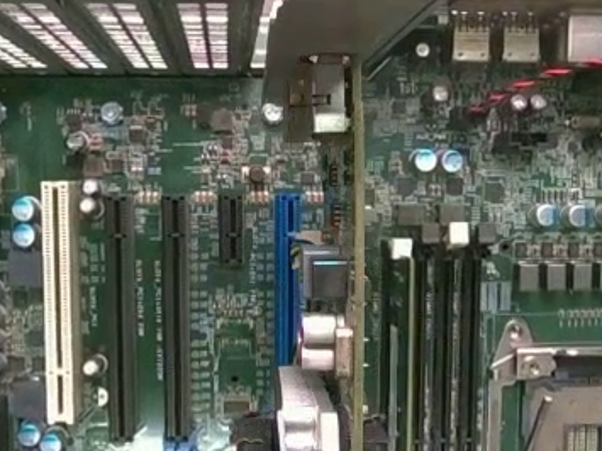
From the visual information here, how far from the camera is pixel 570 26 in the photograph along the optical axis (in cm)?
22.6

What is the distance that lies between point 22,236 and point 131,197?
40 millimetres

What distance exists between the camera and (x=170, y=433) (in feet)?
0.798

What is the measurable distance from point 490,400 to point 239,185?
0.415ft

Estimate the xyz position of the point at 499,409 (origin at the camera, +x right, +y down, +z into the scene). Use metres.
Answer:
(0.076, 0.071, 0.259)

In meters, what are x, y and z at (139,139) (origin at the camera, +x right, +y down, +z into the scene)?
(-0.059, -0.031, 0.241)

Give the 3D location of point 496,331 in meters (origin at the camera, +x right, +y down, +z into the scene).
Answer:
(0.074, 0.041, 0.258)

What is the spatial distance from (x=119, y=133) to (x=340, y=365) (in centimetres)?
14.0

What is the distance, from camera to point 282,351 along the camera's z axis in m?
0.241

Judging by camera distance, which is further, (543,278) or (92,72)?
(543,278)

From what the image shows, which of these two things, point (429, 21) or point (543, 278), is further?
point (543, 278)

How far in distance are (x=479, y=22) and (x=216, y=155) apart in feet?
0.340

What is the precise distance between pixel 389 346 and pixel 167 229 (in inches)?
3.67

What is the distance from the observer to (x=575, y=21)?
0.743ft

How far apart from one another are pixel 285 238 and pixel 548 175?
103mm

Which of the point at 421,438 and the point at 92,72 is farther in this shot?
the point at 421,438

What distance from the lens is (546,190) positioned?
10.16 inches

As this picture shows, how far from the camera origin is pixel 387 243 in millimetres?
250

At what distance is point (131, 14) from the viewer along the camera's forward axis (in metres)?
0.158

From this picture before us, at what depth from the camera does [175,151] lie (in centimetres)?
24.3

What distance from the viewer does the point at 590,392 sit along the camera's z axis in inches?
10.29
